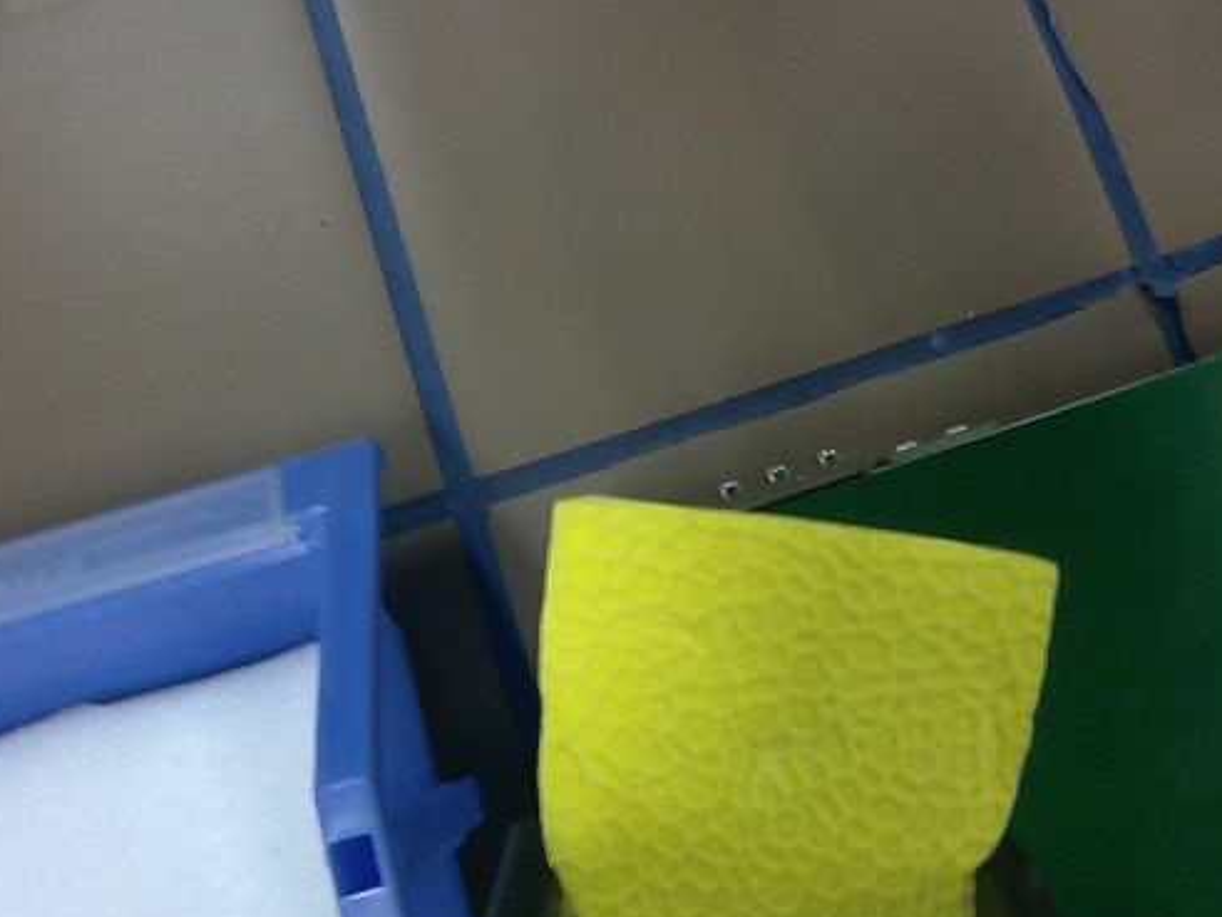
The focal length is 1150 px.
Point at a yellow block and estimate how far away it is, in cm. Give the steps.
Position in the image: (788, 704)
Opposite edges: (543, 759), (1010, 808)
Size in pixels = sqrt((1010 - 543)^2 + (808 - 759)^2) = 470 px
Physical size ≈ 5.4 cm
Distance = focal length * physical size / size in pixels = 1150 * 5.4 / 470 = 13.2 cm
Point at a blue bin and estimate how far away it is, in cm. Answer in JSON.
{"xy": [197, 582], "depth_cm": 30.7}
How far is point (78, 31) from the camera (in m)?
0.398
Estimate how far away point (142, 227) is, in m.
0.384
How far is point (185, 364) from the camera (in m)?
0.374
